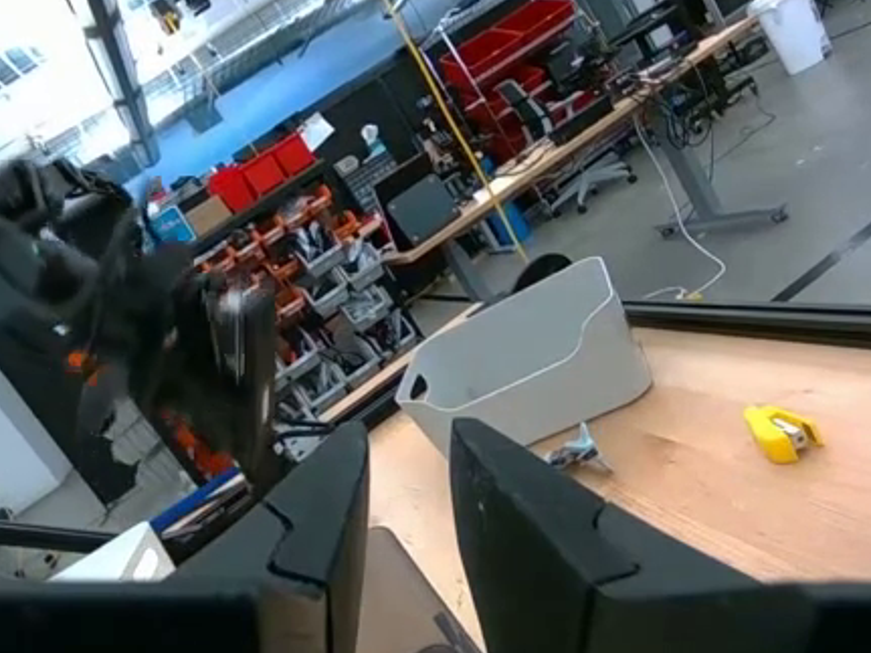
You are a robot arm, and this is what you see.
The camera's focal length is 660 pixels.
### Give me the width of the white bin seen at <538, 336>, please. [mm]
182 mm.

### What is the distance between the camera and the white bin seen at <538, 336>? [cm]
60.8 cm.

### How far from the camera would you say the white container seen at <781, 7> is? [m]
3.874 m.

